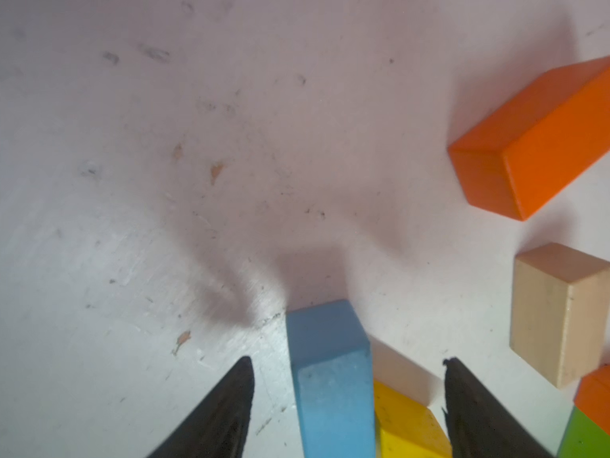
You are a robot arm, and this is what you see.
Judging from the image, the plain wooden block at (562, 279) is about seven centimetres long.
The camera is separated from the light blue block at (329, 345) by nine centimetres.
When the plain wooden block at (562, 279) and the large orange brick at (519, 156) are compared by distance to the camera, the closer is the large orange brick.
